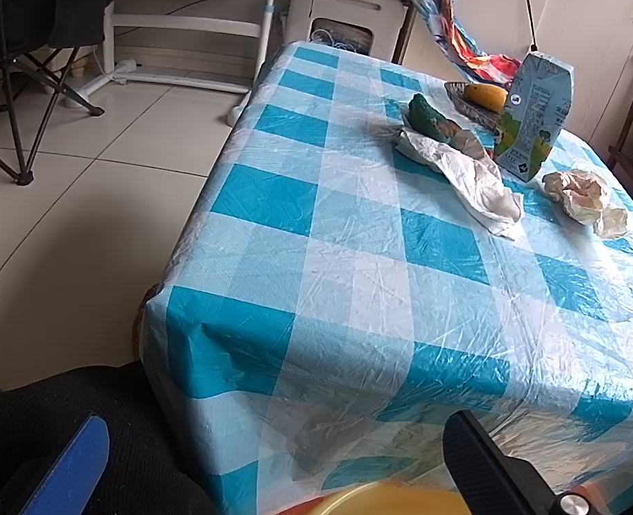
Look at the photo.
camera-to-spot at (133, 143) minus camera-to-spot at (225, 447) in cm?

The spot at (133, 143) sits 85.5 cm further back.

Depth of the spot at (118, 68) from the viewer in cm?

I'd say 138.7 cm.

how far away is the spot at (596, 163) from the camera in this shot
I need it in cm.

The spot at (596, 163) sits about 51.0 cm away.

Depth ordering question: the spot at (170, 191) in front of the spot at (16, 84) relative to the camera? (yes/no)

yes

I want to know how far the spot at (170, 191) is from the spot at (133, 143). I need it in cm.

approx 25.8 cm

